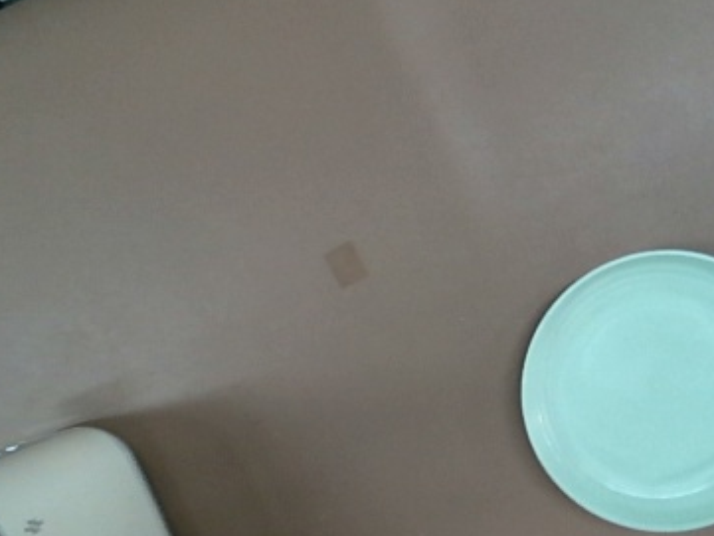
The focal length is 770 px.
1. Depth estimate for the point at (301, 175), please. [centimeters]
58.5 centimeters
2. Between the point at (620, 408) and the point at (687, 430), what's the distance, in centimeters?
5.0 centimeters
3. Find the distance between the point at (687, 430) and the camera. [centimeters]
52.9 centimeters
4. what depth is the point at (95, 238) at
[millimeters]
618 millimeters
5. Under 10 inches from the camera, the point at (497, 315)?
no
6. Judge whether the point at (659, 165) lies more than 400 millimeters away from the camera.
yes
